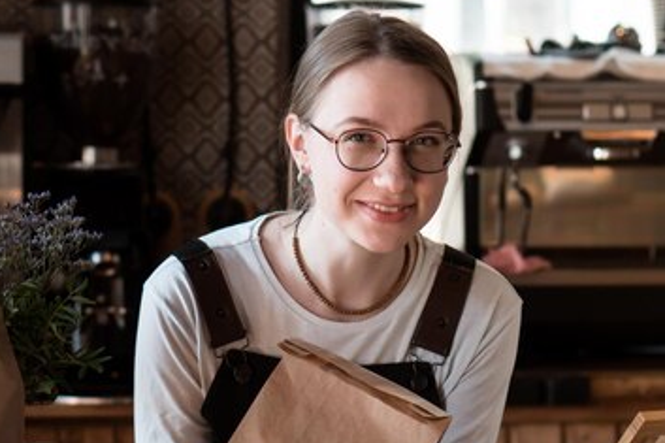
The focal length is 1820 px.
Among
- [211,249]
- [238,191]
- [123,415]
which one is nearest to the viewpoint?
[211,249]

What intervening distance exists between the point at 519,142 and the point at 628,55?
333mm

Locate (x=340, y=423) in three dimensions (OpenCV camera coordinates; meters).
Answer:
(0.01, 0.19, 1.68)

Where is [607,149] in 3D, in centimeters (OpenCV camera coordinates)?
(64, -17, 421)

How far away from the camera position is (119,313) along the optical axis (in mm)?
4102

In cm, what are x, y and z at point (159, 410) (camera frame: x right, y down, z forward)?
(-19, 21, 199)

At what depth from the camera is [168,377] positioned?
2.00 meters

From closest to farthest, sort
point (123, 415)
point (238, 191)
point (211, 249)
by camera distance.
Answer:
point (211, 249) → point (123, 415) → point (238, 191)

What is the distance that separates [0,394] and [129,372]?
99.0 inches

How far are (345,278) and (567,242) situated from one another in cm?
225

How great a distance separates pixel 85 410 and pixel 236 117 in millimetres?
1020

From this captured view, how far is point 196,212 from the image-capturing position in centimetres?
463

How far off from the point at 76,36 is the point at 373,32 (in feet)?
7.58

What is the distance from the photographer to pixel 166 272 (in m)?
2.05

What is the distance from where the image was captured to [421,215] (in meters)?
1.92

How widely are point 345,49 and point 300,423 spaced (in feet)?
1.61

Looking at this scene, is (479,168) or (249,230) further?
(479,168)

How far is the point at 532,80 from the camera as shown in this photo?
4.17 m

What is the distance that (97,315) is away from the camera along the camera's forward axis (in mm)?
4096

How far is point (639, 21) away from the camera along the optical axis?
4.79 meters

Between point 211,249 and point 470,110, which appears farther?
point 470,110

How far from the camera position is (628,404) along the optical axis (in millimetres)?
4053

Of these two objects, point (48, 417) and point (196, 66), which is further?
point (196, 66)
